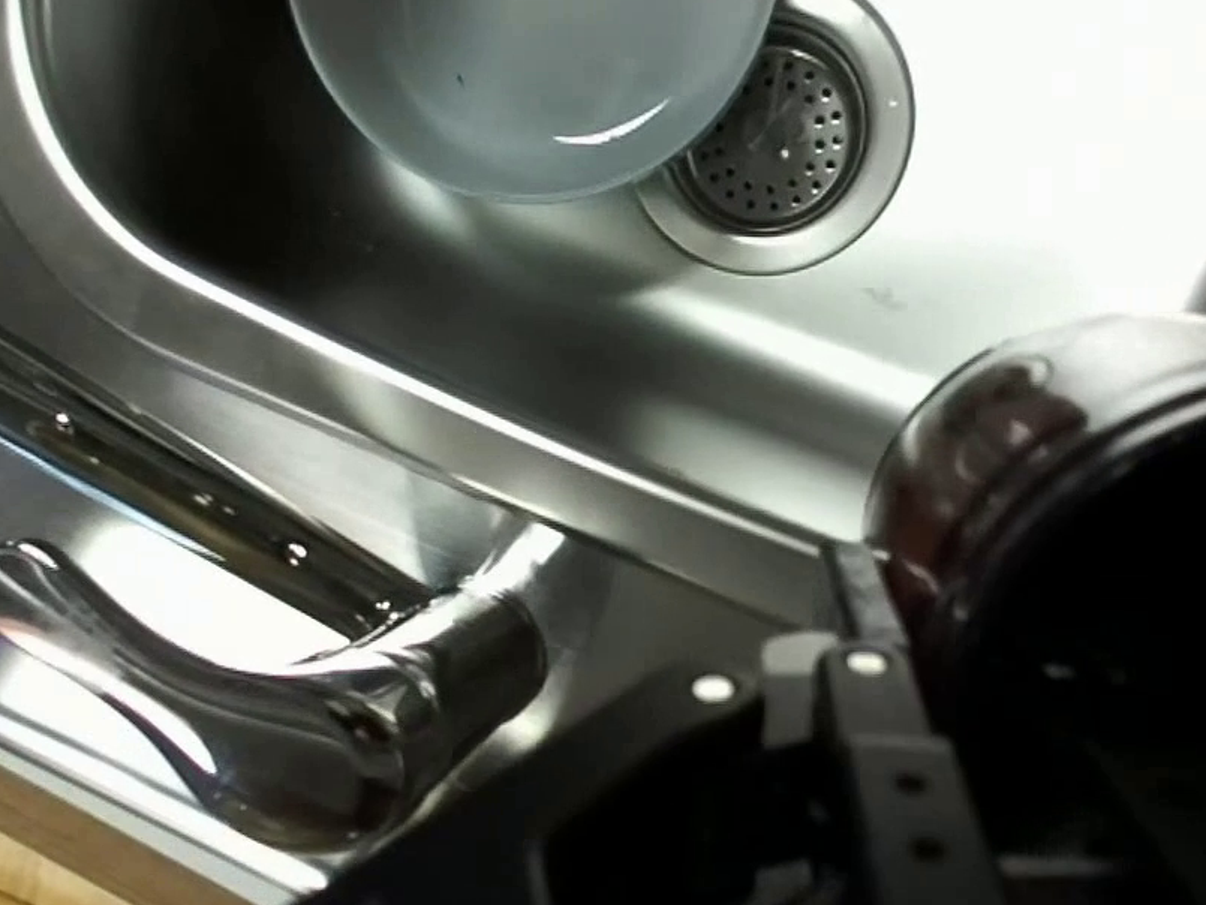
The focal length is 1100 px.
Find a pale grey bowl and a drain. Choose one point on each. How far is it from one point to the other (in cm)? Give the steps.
Pale grey bowl: pixel (535, 87), depth ≈ 44.8 cm
Drain: pixel (781, 138), depth ≈ 43.9 cm
Offset in the image plane ≈ 10.2 cm
Depth offset = 44.8 − 43.9 = 0.9 cm
Total distance = √(offset in the image plane² + depth offset²) = √(10.2² + 0.9²) = 10.2 cm
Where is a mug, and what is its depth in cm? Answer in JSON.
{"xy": [1103, 381], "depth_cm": 14.7}
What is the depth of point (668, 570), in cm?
32.5
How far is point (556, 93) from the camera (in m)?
0.447
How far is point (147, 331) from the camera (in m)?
0.342
